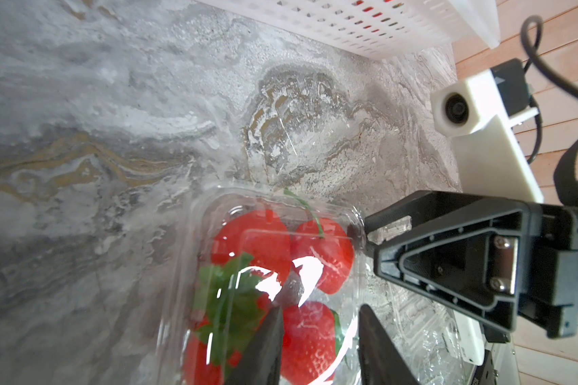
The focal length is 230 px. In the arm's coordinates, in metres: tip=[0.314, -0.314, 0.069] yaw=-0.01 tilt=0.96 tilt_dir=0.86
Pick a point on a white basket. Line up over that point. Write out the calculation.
White basket: pixel (381, 18)
Going straight down, the gripper lands at: (289, 304)
Error right in the image ≈ 0.043 m
Error up in the image ≈ 0.160 m
Image right, in the arm's axes = (cos(yaw), sin(yaw)) = (cos(-0.01), sin(-0.01)) = (1.000, -0.010)
Image up, in the arm's axes = (-sin(yaw), cos(yaw)) = (0.010, 1.000)
Move = error right * image right + error up * image up = 0.043 * (1.000, -0.010) + 0.160 * (0.010, 1.000) = (0.045, 0.160) m
Goal = tip + move = (0.314, -0.314) + (0.045, 0.160) = (0.359, -0.154) m
Length of the move = sqrt(0.045^2 + 0.160^2) = 0.166 m
Lined up before the move (within 0.02 m)? 0.166 >= 0.02, so no
